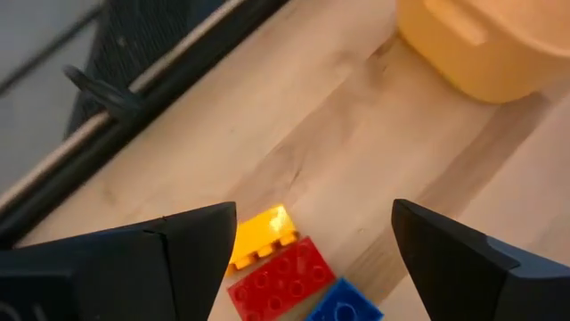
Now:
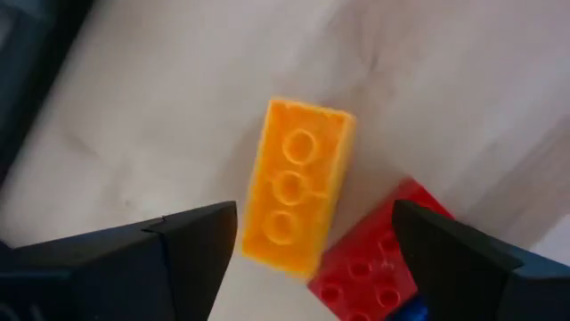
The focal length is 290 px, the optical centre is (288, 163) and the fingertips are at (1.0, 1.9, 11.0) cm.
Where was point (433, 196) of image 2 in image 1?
[322, 257]
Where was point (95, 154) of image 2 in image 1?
[117, 201]
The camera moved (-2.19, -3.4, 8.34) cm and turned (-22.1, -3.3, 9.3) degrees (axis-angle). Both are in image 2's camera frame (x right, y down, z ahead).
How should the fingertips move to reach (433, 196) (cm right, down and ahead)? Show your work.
Same point in image 1: (322, 257)
Lens distortion: small
Corrected for the turn = (322, 257) rotated by (22.1, 3.3, -9.3) degrees = (343, 135)
Disparity in x = 343 - 433 = -90 px
Pixels from centre = 343 - 288 = 55 px
Depth = (focal length × move right - pixels from centre × move ahead) / disparity = (290 × (-2.19) - 55 × 8.34) / (-90) = (-635.1 - 458.7) / (-90) = -1093.8 / (-90) = 12.2 cm
Right of the camera = (x - centre x) × depth / focal length = (433 - 288) × 12.2 / 290 = 6.1 cm
Down from the camera = (y - centre y) × depth / focal length = (196 - 163) × 12.2 / 290 = 1.4 cm
Offset = (right, down, depth) - fingertips = (6.1, 1.4, 12.2) - (1.0, 1.9, 11.0) = (5.1, -0.5, 1.2) cm
Between the fingers? no
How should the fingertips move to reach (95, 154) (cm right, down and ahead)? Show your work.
Same point in image 1: (117, 201)
Lens distortion: small
Corrected for the turn = (117, 201) rotated by (22.1, 3.3, -9.3) degrees = (137, 114)
Disparity in x = 137 - 95 = 42 px
Pixels from centre = 137 - 288 = -151 px
Depth = (focal length × move right - pixels from centre × move ahead) / disparity = (290 × (-2.19) - (-151) × 8.34) / 42 = (-635.1 - (-1259.34)) / 42 = 624.24 / 42 = 14.9 cm
Right of the camera = (x - centre x) × depth / focal length = (95 - 288) × 14.9 / 290 = -9.9 cm
Down from the camera = (y - centre y) × depth / focal length = (154 - 163) × 14.9 / 290 = -0.5 cm
Offset = (right, down, depth) - fingertips = (-9.9, -0.5, 14.9) - (1.0, 1.9, 11.0) = (-10.9, -2.4, 3.9) cm
Between the fingers? no
